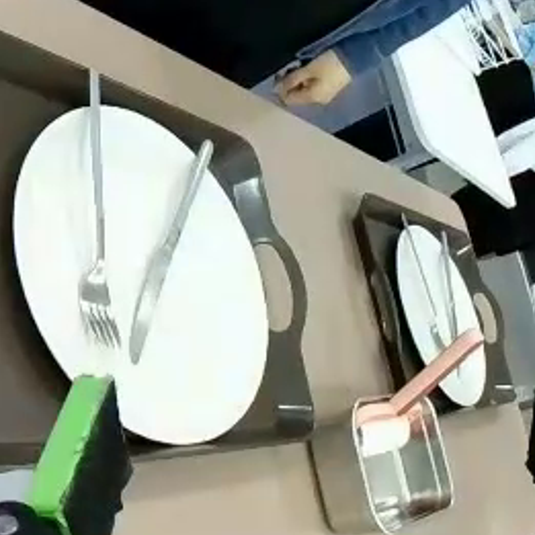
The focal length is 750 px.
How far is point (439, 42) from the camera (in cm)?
178.5
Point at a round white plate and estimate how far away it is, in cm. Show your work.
Position in the image: (189, 388)
Opposite edges: (61, 118), (219, 434)
Span in the image = √((219 − 61)² + (434 − 118)²) = 353 px
True span ≈ 25.1 cm
Distance from the camera = focal length × true span / span in the image = 750 × 25.1 / 353 = 53.3 cm
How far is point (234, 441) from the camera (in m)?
0.536
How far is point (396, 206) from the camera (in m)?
0.986
